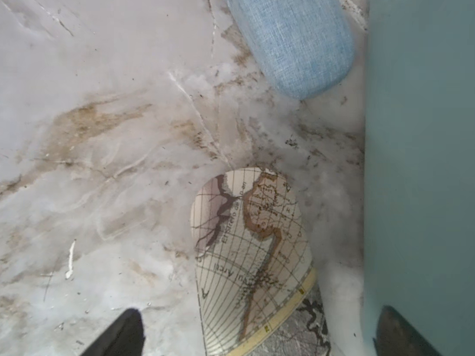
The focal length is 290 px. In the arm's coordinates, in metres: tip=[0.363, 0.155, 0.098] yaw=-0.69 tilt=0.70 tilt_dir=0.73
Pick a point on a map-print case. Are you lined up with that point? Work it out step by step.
Map-print case: pixel (256, 268)
Going straight down, the gripper lands at: (250, 295)
Gap right in the image ≈ 0.002 m
Gap up in the image ≈ 0.011 m
Image right, in the arm's axes = (cos(yaw), sin(yaw)) = (cos(-0.69), sin(-0.69)) = (0.771, -0.637)
Image up, in the arm's axes = (-sin(yaw), cos(yaw)) = (0.637, 0.771)
Move = gap right × image right + gap up × image up = 0.002 × (0.771, -0.637) + 0.011 × (0.637, 0.771) = (0.009, 0.007) m
Goal = tip + move = (0.363, 0.155) + (0.009, 0.007) = (0.372, 0.162) m
Length of the move = √(0.009² + 0.007²) = 0.011 m
Lined up (within 0.02 m)? 0.011 < 0.02, so yes
